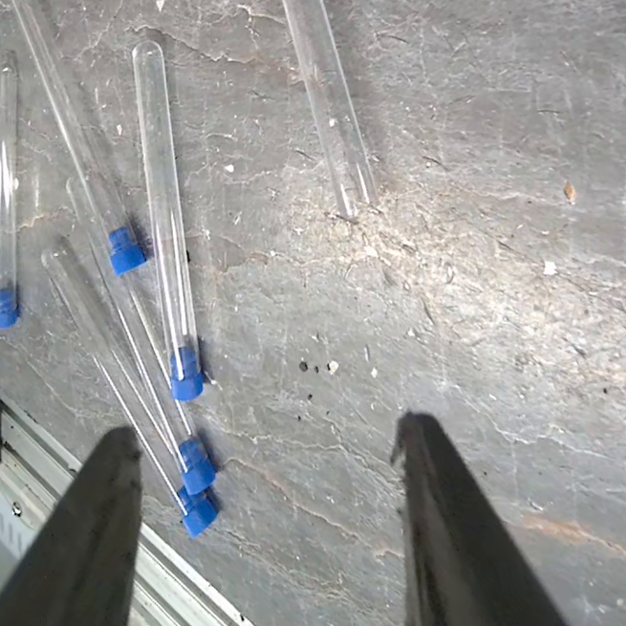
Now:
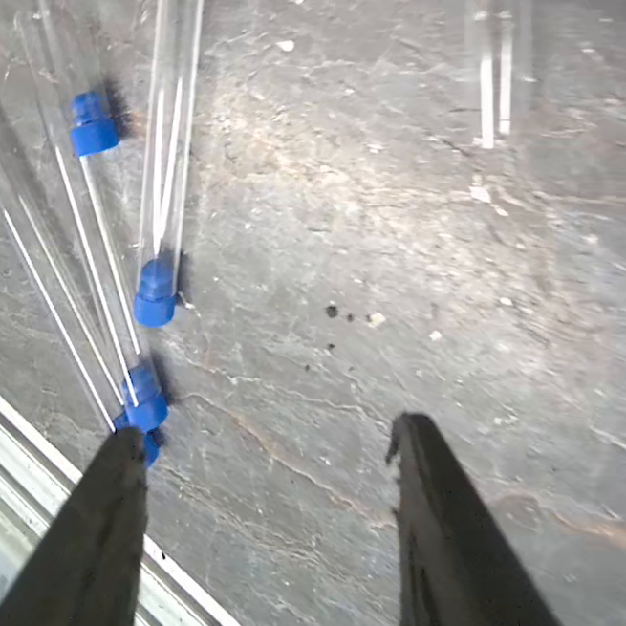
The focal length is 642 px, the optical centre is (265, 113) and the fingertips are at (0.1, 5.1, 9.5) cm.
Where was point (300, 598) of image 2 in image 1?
out of view
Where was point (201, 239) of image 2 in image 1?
[210, 325]
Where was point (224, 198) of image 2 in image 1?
[217, 290]
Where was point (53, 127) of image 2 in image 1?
[103, 258]
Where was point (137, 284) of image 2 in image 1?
[173, 370]
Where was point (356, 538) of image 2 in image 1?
[368, 570]
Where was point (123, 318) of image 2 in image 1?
[173, 402]
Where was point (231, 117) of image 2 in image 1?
[208, 227]
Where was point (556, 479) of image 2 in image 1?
[488, 482]
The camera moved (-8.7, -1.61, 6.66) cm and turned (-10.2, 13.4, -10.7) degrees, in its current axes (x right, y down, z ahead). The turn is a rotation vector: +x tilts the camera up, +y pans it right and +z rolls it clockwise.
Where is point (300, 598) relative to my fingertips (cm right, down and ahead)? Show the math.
Same point in image 1: out of view, so can't triangulate
Depth ≈ 25.5 cm
Right of the camera ≈ 1.4 cm
Down from the camera ≈ 18.0 cm
From the fingertips = (right, down, depth) - fingertips = (1.4, 18.0, 25.5) - (0.1, 5.1, 9.5) = (1.3, 12.9, 16.0) cm
Between the fingers? no
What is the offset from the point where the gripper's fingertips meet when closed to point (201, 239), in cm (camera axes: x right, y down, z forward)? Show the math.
Same point in image 1: (210, 325)
Lens distortion: small
Corrected for the turn = (210, 325) rotated by (10.2, -13.4, 10.7) degrees = (30, 184)
Disparity in x = 30 - 201 = -171 px
Pixels from centre = 30 - 265 = -235 px
Depth = (focal length * move right - pixels from centre * move ahead) / disparity = (642 * (-8.7) - (-235) * 6.66) / (-171) = (-5585.4 - (-1565.1)) / (-171) = -4020.3 / (-171) = 23.5 cm
Right of the camera ≈ -2.3 cm
Down from the camera ≈ 4.3 cm
From the fingertips = (right, down, depth) - fingertips = (-2.3, 4.3, 23.5) - (0.1, 5.1, 9.5) = (-2.4, -0.8, 14.0) cm
Between the fingers? no
